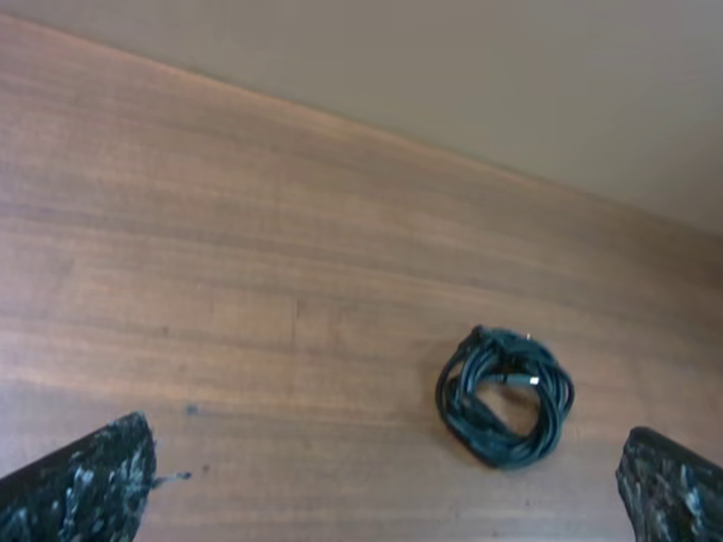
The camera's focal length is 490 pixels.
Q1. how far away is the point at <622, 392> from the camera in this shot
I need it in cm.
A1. It's roughly 47.6cm from the lens.

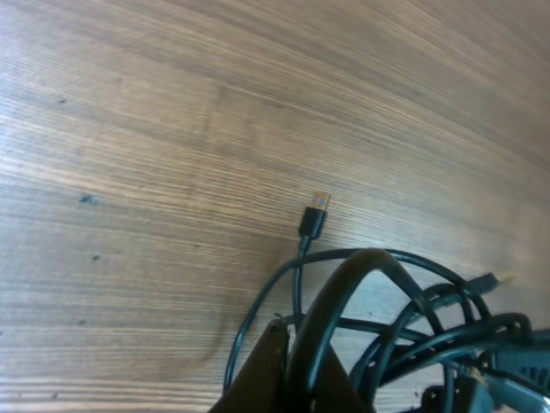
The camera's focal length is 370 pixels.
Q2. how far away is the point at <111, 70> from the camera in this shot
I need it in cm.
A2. It's roughly 25.1cm from the lens.

